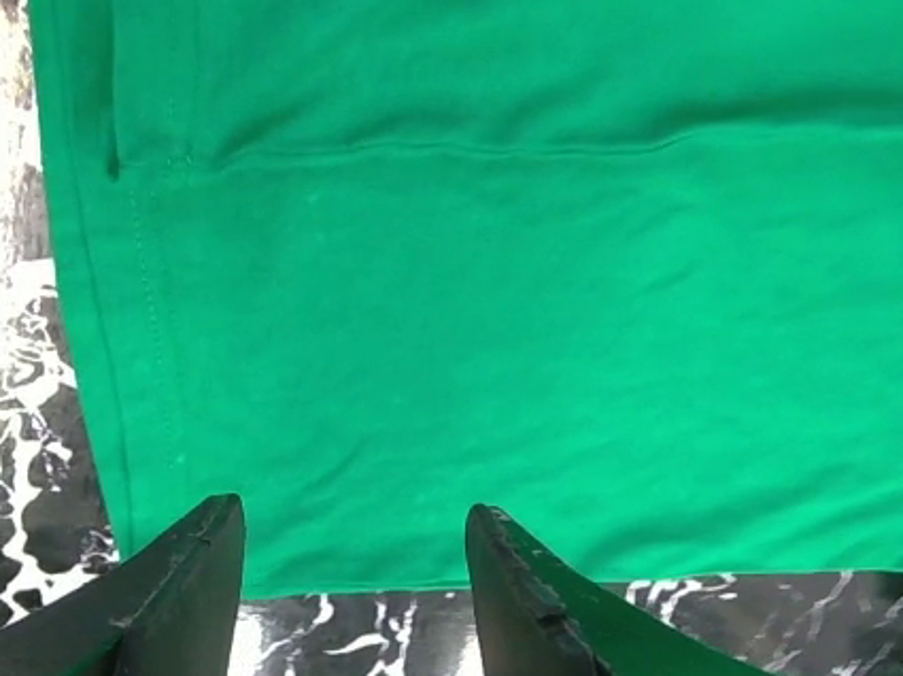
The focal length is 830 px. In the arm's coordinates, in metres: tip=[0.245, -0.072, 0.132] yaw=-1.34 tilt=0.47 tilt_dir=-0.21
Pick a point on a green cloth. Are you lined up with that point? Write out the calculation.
Green cloth: at (610, 217)
Where the gripper would land: (277, 307)
Offset right in the image ≈ 0.108 m
Offset up in the image ≈ 0.025 m
Image right, in the arm's axes = (cos(yaw), sin(yaw)) = (cos(-1.34), sin(-1.34)) = (0.229, -0.973)
Image up, in the arm's axes = (-sin(yaw), cos(yaw)) = (0.973, 0.229)
Move = offset right * image right + offset up * image up = 0.108 * (0.229, -0.973) + 0.025 * (0.973, 0.229) = (0.049, -0.099) m
Target = tip + move = (0.245, -0.072) + (0.049, -0.099) = (0.294, -0.171) m
Length of the move = sqrt(0.049^2 + (-0.099)^2) = 0.110 m
Lined up (within 0.02 m)? 0.110 >= 0.02, so no
